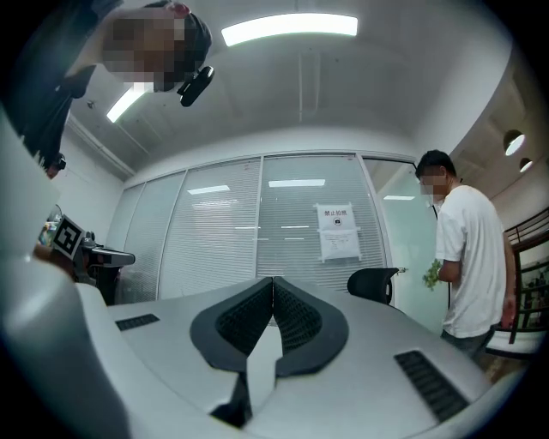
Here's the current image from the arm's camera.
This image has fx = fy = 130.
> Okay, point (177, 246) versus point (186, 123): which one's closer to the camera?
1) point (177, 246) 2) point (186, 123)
1
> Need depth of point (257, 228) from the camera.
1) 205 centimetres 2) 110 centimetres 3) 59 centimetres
2
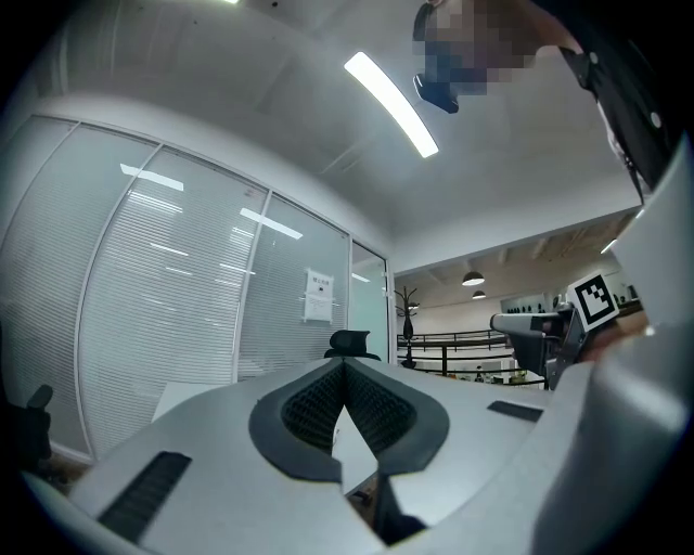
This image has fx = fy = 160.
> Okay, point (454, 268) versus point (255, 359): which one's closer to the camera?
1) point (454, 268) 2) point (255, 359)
2
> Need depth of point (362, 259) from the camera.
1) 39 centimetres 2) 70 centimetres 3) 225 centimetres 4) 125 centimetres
3
